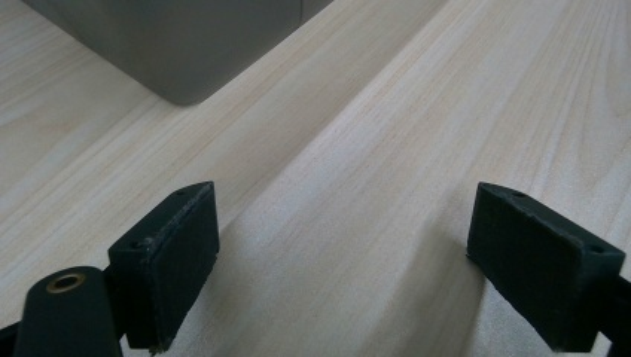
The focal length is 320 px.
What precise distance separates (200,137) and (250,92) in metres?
0.029

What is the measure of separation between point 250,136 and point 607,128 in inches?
5.57

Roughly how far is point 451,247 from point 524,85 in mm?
85

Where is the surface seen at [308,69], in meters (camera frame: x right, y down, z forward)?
(-0.003, -0.048, 0.142)

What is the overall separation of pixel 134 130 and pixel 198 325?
0.079m

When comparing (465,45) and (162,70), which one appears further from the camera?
(465,45)

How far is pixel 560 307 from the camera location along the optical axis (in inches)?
2.43

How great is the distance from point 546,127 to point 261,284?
0.125 m

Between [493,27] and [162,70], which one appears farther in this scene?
[493,27]

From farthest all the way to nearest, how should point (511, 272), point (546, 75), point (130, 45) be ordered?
point (546, 75) > point (130, 45) > point (511, 272)

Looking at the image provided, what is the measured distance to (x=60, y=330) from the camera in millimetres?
46

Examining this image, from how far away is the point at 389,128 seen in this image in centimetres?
12.7

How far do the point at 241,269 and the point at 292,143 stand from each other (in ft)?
0.163

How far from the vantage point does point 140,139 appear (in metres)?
0.124

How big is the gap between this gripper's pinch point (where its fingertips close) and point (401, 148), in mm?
31

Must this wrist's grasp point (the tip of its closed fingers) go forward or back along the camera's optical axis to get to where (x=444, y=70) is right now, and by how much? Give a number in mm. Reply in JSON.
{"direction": "forward", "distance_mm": 29}

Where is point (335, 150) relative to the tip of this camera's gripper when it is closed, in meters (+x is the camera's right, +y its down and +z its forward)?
(-0.002, -0.018, 0.009)

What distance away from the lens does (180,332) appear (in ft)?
0.305

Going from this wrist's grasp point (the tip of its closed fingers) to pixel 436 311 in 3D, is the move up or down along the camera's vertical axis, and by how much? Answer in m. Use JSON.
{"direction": "down", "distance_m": 0.032}

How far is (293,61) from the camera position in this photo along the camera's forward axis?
0.144 meters

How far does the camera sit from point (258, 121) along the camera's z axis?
0.128 meters

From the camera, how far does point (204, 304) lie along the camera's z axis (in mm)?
96

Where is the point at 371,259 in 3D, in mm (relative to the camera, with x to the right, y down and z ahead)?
(18, 26, 103)

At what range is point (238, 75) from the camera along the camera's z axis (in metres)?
0.139

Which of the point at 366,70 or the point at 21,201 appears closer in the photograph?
the point at 21,201

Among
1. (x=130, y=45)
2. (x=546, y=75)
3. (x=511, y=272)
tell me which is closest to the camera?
(x=511, y=272)

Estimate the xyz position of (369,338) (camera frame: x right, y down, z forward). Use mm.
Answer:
(16, 46, 92)
